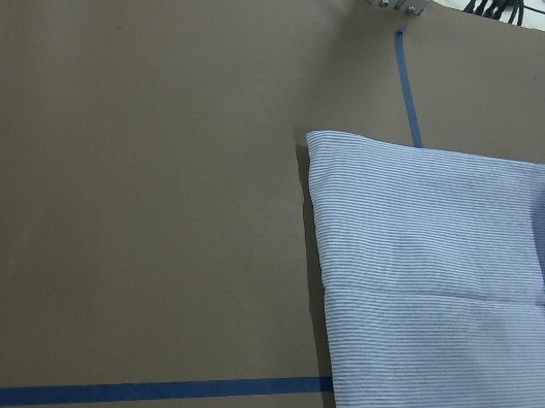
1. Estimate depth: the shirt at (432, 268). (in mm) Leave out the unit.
400
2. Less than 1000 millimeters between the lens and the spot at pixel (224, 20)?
Yes
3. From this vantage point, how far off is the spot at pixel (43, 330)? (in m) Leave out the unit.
0.286
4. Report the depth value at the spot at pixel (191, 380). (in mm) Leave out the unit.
303
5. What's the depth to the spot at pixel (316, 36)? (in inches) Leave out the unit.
18.2
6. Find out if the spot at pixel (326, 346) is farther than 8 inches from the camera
Yes
